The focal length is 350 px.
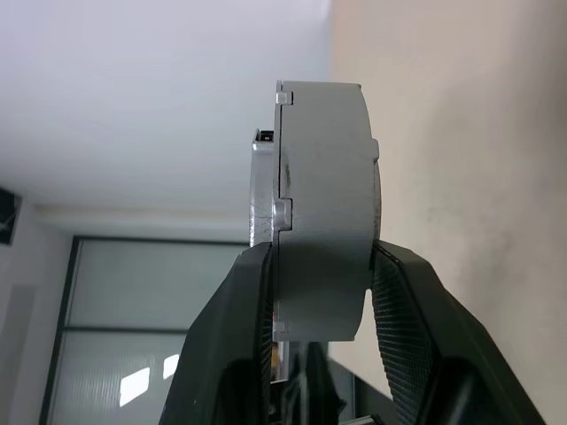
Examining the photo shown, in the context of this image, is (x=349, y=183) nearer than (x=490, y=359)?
No

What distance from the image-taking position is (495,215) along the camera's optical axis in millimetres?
198

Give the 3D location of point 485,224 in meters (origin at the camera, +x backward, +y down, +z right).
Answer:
(-0.206, 0.007, 0.121)

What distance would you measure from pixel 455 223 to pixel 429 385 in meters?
0.198

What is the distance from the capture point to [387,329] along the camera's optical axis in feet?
0.267

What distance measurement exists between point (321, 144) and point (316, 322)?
0.050 m

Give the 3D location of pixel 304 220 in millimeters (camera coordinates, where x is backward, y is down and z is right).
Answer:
(-88, 2, 6)

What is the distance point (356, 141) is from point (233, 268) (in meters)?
0.047

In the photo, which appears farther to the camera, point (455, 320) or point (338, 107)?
point (338, 107)

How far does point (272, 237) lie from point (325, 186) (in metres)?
0.019

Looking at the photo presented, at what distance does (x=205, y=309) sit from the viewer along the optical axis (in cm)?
7.0

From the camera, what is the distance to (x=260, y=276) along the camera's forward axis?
73 mm

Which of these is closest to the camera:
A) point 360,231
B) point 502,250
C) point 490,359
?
point 490,359

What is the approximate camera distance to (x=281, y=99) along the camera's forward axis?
0.329ft

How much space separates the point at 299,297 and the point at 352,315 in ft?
0.054

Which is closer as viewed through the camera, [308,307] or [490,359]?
[490,359]

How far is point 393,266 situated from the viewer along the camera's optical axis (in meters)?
0.077

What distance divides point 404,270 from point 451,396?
0.079ft

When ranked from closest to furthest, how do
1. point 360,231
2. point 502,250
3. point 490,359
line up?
point 490,359 < point 360,231 < point 502,250

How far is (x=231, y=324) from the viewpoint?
63 millimetres

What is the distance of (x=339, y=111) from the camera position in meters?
0.099

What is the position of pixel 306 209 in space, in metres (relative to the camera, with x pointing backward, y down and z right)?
(-0.088, -0.001, 0.007)

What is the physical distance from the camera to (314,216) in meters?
0.088
